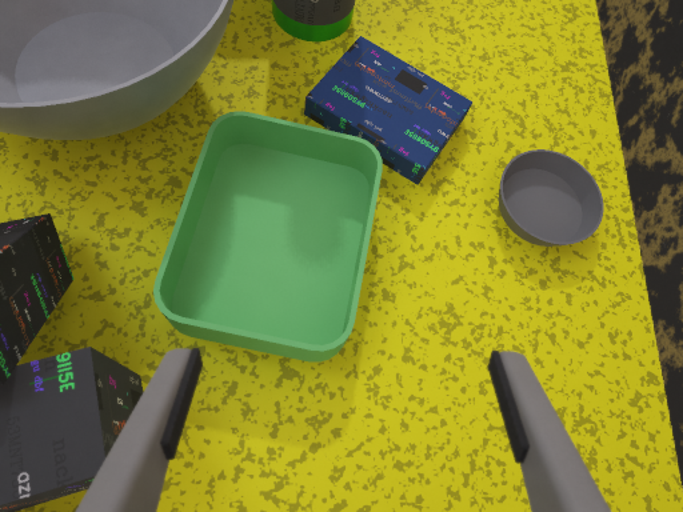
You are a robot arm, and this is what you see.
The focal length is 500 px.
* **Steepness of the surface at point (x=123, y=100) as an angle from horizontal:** 81 degrees
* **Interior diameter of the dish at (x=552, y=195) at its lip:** 0.065 metres
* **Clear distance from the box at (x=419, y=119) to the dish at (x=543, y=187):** 0.041 metres
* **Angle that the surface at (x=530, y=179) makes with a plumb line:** 90 degrees
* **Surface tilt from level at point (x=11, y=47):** 48 degrees
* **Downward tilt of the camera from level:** 67 degrees
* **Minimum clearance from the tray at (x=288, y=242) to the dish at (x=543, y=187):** 0.079 metres
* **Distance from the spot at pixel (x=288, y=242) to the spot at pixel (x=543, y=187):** 0.176 metres
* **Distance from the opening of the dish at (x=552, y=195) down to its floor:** 0.014 metres
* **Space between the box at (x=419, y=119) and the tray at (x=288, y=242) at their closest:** 0.013 metres
